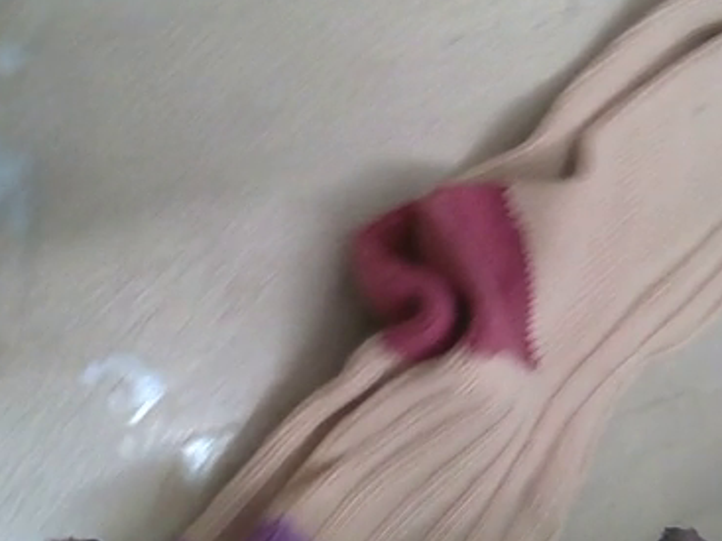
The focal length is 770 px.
front-most of pixel (644, 345), pixel (162, 486): pixel (162, 486)
pixel (288, 128) range from camera: 15.0 centimetres
farther object (pixel (225, 181) | pixel (475, 479)): pixel (475, 479)
pixel (61, 67) distance from viewpoint: 12.6 centimetres
Euclidean pixel (475, 479)–pixel (162, 486): 7.6 centimetres
pixel (107, 50) range from camera: 13.0 centimetres
